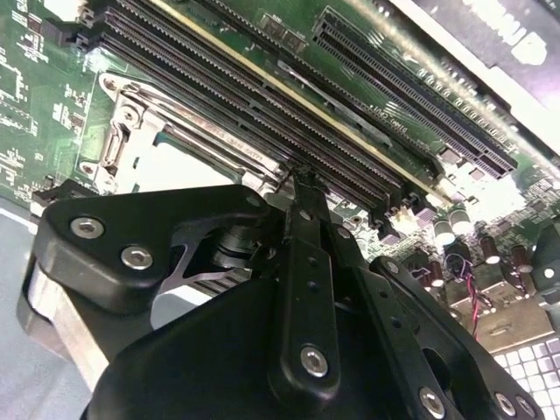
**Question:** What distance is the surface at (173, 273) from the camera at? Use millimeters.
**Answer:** 93 mm

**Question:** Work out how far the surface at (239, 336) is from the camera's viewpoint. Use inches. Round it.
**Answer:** 3 in

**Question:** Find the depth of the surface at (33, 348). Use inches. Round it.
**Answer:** 7 in

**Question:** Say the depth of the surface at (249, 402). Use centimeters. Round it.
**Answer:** 6 cm

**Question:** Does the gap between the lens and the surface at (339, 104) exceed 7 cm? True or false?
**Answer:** true

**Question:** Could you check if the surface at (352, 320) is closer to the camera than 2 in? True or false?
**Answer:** false

